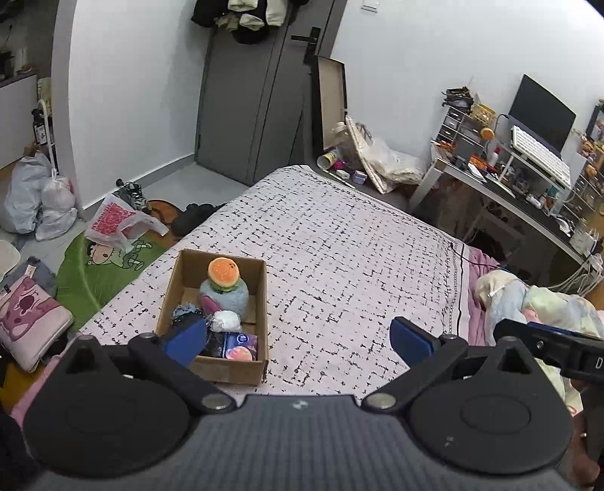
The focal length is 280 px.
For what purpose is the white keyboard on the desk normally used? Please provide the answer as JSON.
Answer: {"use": "typing text and commands into a computer"}
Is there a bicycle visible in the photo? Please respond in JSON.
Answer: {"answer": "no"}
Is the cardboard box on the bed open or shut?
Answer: The cardboard box is open.
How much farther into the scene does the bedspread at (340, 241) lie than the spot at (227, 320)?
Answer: 12.6 inches
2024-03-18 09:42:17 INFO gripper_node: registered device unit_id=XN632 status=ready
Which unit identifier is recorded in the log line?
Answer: The unit identifier recorded in the log line is XN632.
